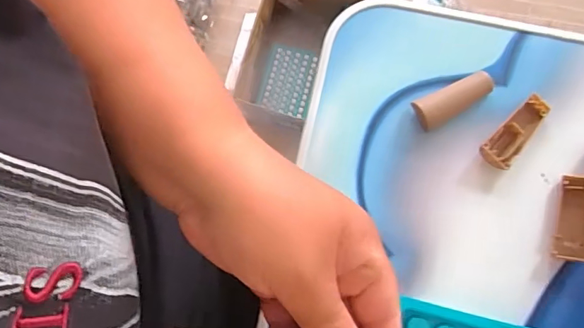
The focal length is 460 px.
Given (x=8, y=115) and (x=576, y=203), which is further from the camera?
(x=576, y=203)

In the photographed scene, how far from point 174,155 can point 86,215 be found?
0.043 m

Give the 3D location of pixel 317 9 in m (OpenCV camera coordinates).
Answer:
(0.045, -0.276, 0.827)

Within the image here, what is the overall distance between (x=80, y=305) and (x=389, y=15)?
0.247 meters

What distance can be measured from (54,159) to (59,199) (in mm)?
15

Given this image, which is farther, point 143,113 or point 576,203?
point 576,203

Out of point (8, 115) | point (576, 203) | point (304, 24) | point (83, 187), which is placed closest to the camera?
point (8, 115)

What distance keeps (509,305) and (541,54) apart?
160mm

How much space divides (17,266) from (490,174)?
253mm

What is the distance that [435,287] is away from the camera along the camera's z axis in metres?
0.270

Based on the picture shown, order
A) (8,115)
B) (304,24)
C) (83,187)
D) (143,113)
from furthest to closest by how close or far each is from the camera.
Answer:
(304,24) → (143,113) → (83,187) → (8,115)

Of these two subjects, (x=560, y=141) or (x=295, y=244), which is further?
(x=560, y=141)

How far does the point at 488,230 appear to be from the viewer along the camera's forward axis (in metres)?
0.276

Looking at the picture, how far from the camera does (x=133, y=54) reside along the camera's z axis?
0.206 meters

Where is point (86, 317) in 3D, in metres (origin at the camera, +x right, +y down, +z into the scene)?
(-0.082, 0.061, 0.183)

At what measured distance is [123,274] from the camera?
20.0 centimetres

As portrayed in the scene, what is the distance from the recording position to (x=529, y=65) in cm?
29.9

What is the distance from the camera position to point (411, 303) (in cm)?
25.6

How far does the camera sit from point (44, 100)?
17.3 centimetres

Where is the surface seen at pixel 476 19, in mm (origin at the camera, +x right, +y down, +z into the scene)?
(119, -94, 300)

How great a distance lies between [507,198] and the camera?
28.2 centimetres

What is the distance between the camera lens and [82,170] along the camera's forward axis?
0.179 m

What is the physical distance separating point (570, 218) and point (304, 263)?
0.184m
